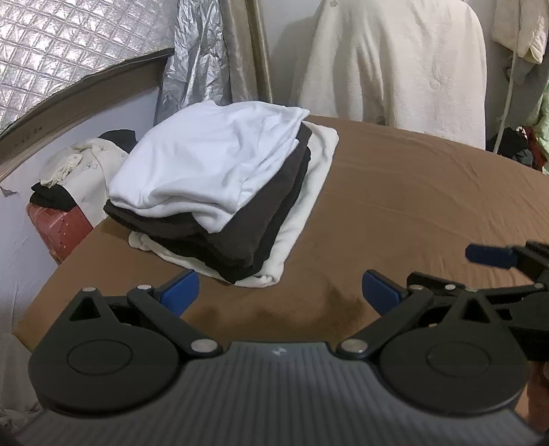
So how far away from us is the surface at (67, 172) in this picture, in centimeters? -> 49cm
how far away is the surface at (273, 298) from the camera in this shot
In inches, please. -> 13in
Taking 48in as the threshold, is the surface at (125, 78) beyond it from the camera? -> no
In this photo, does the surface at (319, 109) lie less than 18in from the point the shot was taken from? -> no
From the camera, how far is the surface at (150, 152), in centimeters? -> 36cm
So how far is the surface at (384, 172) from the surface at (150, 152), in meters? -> 0.49m
